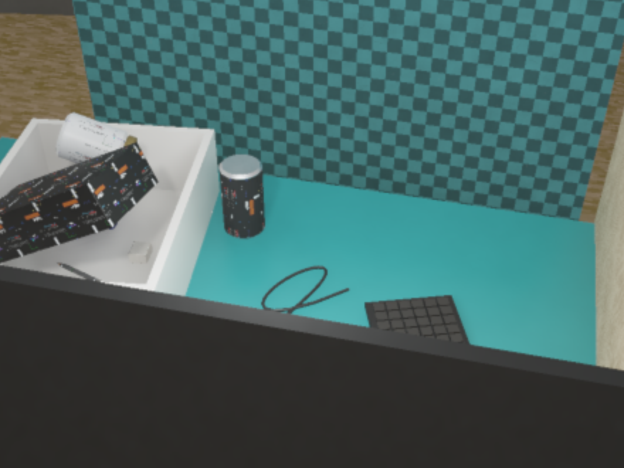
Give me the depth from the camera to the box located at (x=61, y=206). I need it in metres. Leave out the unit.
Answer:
1.12
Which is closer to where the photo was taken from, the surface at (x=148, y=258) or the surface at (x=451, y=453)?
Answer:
surface at (x=451, y=453)
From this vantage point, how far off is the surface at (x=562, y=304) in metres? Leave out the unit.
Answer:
1.24
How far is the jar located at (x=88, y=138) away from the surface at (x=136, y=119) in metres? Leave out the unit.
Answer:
0.66
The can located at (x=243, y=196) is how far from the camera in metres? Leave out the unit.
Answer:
1.31
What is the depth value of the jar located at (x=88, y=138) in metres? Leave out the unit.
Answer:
1.30
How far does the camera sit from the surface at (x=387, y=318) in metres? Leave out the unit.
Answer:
1.20
